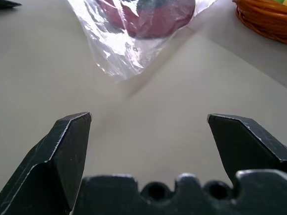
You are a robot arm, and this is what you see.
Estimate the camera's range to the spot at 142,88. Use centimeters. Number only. 22.7
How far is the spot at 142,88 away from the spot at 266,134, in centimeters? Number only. 16.6
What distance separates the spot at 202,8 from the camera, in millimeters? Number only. 332
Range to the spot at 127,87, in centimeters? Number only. 22.6
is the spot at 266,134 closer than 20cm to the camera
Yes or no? Yes
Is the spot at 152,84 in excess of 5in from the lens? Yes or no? Yes
